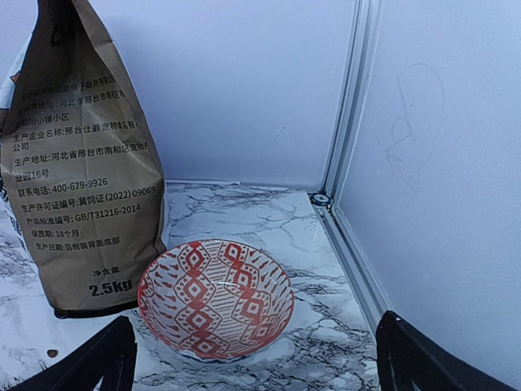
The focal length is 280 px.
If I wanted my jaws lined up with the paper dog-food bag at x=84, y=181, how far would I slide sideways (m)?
left by 0.117 m
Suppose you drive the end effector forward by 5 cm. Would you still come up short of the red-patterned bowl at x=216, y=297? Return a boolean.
true
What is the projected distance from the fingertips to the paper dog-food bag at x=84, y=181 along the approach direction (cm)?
about 9.4 cm
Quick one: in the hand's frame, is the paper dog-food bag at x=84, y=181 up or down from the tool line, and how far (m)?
up by 0.021 m
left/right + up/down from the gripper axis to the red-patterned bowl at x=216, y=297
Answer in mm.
left by 36 mm and down by 108 mm
